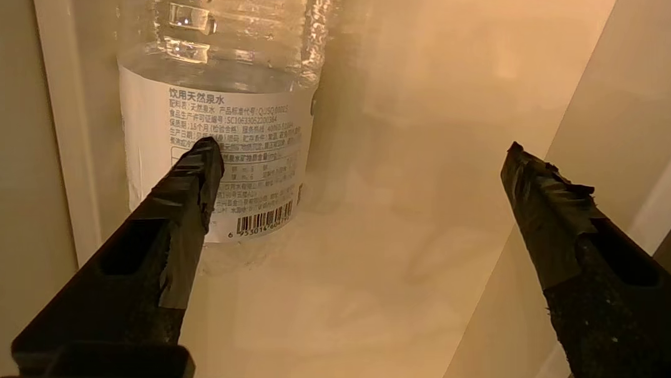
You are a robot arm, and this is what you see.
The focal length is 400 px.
> The spot at <254, 89> — depth?
About 14.0 cm
> How far does the camera sit from the bottle? It may not be in the frame, in which case answer "NOT_FOUND".
About 13.8 cm
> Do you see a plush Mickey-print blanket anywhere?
No
> The spot at <624, 79> is how far from the camera?
About 14.8 cm
